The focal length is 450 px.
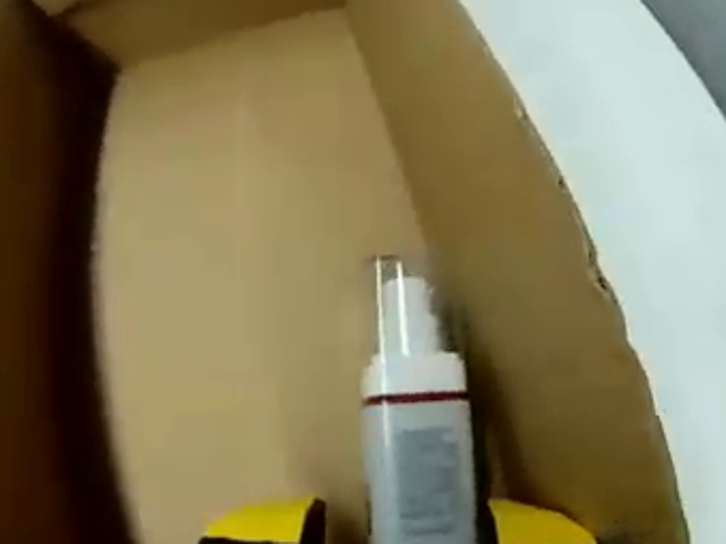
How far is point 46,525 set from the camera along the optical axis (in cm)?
10.4

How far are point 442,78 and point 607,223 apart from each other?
101 millimetres

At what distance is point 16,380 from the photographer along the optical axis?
0.116 m

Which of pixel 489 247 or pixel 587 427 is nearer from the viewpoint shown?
pixel 587 427

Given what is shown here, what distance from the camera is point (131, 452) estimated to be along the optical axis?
5.38 inches

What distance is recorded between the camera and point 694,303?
15.2 centimetres

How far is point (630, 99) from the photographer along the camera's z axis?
0.191 m

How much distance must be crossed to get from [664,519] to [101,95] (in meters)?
0.270

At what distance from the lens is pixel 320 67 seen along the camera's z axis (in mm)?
192

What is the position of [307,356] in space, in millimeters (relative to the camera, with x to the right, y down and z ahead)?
(-19, 28, 147)

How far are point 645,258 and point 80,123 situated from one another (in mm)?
264

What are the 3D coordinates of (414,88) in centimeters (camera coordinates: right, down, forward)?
(1.5, -5.8, 13.6)

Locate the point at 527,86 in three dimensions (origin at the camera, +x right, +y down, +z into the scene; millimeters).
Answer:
(77, -89, 193)

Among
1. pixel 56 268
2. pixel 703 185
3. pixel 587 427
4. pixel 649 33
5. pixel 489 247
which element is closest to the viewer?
pixel 587 427

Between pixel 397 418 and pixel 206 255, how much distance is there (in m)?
0.098

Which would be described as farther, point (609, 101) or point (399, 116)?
point (609, 101)

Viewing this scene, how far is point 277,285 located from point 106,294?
7.1 cm

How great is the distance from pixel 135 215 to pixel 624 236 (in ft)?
0.658

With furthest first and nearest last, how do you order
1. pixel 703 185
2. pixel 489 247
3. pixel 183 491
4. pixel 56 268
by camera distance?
1. pixel 703 185
2. pixel 56 268
3. pixel 183 491
4. pixel 489 247

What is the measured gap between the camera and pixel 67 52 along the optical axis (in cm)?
17.1

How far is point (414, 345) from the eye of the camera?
10.9cm

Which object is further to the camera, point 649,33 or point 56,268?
point 649,33

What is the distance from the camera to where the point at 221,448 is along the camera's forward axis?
13.7cm
